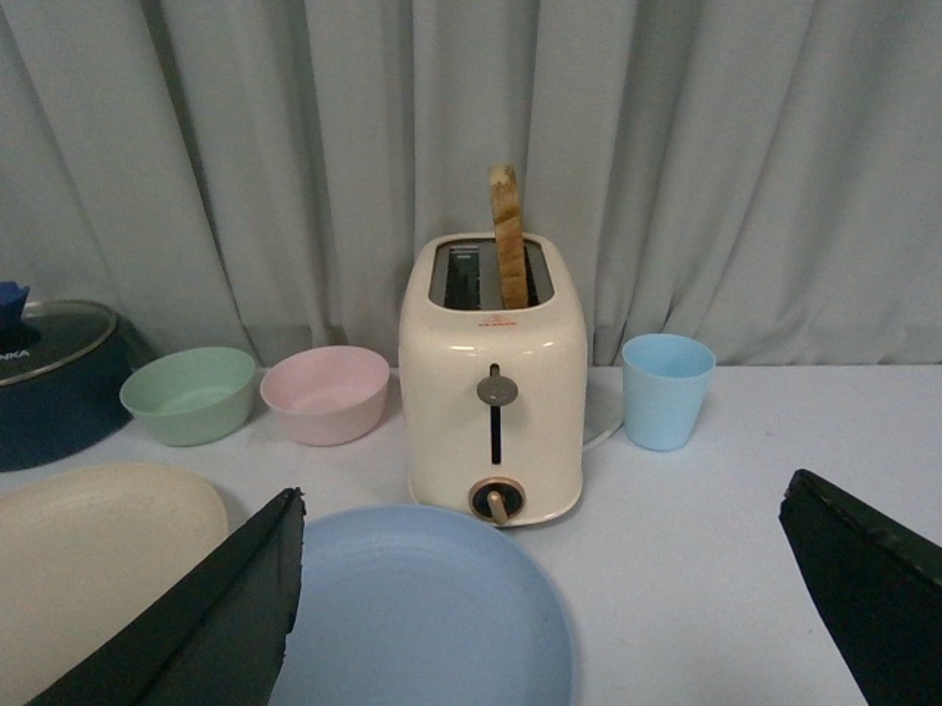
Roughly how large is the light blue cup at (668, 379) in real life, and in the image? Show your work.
Real size: about 10.1 cm
Edge pixels: (668, 334), (668, 449)
Size in pixels = 449 - 334 = 115 px
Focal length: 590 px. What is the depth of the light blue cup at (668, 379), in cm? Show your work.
Distance from the camera = focal length * real size / size in pixels = 590 * 10.1 / 115 = 51.8 cm
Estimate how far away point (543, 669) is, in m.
0.327
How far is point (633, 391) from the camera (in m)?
0.493
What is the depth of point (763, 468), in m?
0.490
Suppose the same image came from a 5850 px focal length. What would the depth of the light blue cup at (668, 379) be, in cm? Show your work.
Distance from the camera = focal length * real size / size in pixels = 5850 * 10.1 / 115 = 513.8 cm
